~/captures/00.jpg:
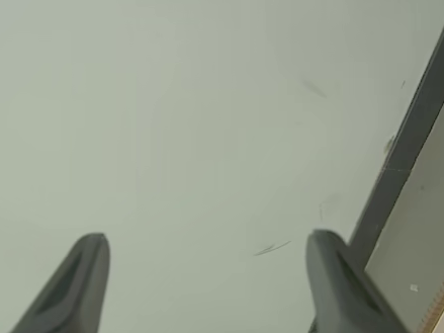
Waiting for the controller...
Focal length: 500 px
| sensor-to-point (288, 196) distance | 716 mm |
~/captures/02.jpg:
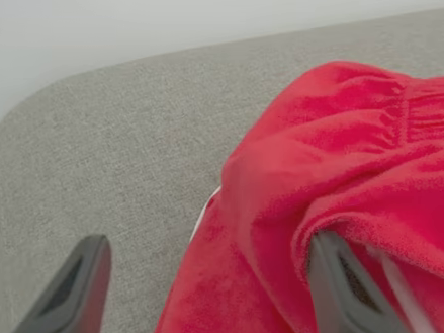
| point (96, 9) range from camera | 401 mm |
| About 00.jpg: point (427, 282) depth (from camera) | 682 mm |
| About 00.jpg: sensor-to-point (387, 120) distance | 686 mm |
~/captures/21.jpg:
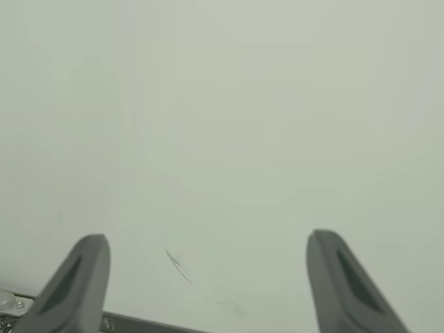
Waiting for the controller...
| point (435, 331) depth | 631 mm |
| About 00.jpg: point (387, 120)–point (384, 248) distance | 214 mm |
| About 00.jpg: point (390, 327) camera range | 79 mm |
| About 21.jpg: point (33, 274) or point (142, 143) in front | point (142, 143) |
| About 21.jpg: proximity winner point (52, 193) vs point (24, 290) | point (52, 193) |
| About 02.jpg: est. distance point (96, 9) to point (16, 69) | 86 mm |
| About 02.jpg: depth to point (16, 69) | 417 mm |
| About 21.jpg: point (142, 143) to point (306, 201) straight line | 228 mm |
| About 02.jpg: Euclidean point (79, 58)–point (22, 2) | 63 mm |
